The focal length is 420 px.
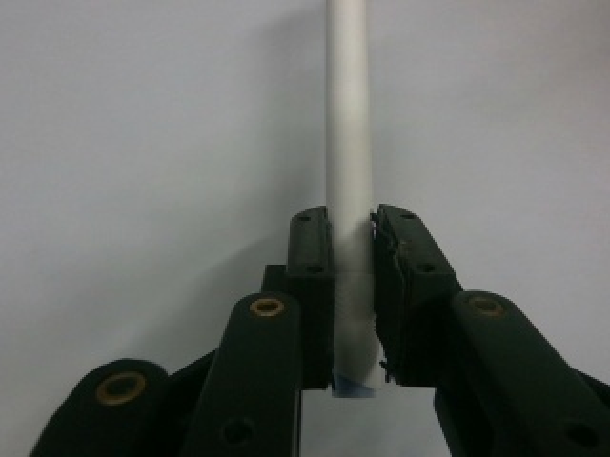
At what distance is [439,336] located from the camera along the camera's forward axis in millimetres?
74

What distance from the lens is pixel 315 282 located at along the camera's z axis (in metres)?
0.073

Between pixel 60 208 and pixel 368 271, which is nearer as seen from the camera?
pixel 368 271

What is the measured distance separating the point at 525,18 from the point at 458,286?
0.541ft

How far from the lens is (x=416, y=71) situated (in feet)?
0.549

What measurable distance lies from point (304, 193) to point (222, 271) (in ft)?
0.126

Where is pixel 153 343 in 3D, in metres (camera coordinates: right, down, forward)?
(-0.045, 0.034, 0.123)

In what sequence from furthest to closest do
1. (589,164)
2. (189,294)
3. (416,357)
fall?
(589,164), (189,294), (416,357)

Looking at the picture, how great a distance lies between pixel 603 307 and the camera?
133 millimetres

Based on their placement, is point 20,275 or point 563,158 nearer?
point 20,275

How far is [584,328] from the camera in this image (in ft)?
0.427

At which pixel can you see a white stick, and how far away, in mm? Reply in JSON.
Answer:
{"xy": [347, 124], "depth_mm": 95}

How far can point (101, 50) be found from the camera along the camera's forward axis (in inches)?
6.48

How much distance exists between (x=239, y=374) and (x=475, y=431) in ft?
0.122

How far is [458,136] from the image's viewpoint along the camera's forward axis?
156 mm

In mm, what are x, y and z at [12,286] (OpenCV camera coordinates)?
(-90, 18, 128)

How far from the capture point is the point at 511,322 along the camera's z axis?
0.066 metres

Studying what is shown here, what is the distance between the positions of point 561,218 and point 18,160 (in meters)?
0.192
